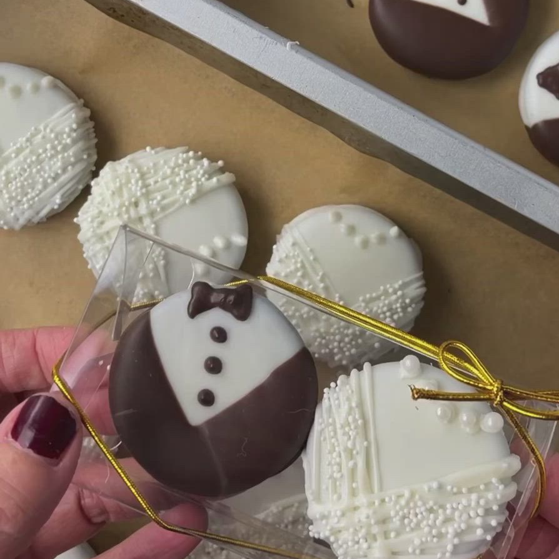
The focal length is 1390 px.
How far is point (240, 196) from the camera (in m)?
0.449
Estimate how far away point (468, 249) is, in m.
0.448
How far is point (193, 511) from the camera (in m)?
0.348
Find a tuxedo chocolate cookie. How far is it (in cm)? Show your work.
Location: (213, 389)
Opposite edges: (194, 286), (232, 493)
Size in the image = sqrt((232 - 194)^2 + (493 - 286)^2) = 210 px
Real size: about 5.0 cm
Depth = focal length * real size / size in the image = 1390 * 5.0 / 210 = 33.1 cm
